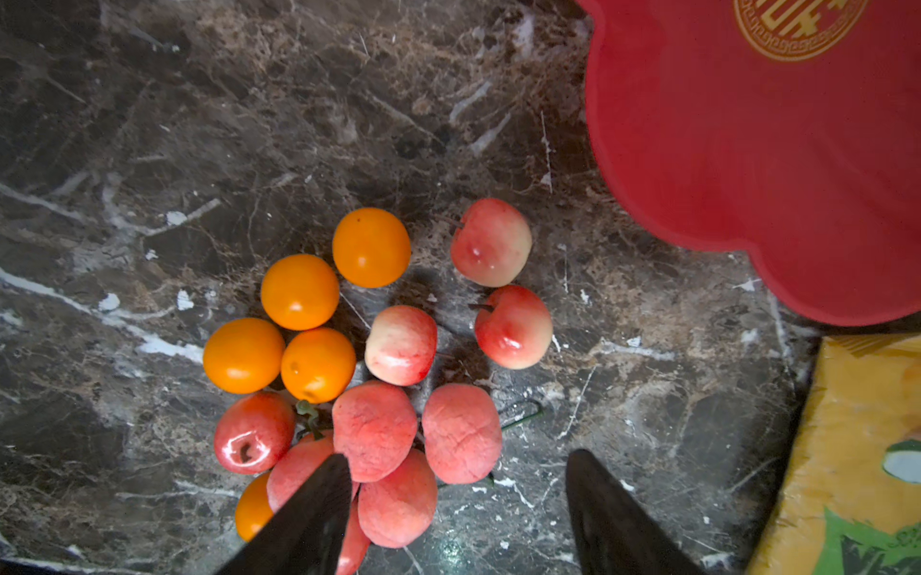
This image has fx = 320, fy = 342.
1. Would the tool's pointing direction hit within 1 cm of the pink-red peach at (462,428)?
No.
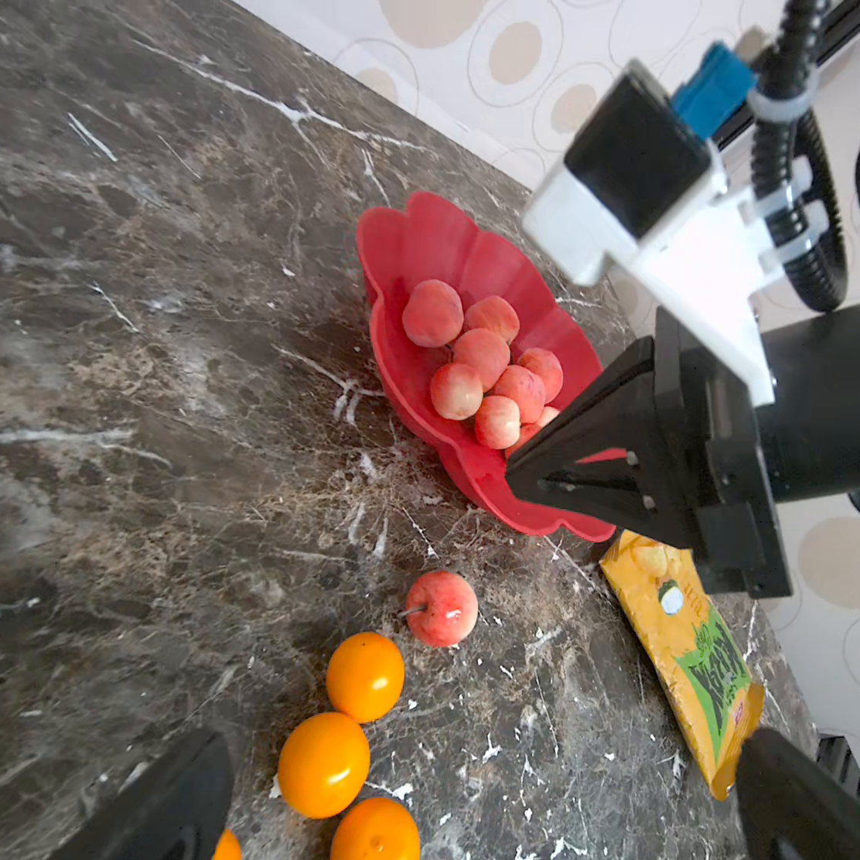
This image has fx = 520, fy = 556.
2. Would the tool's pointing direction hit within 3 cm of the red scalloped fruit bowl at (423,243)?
No.
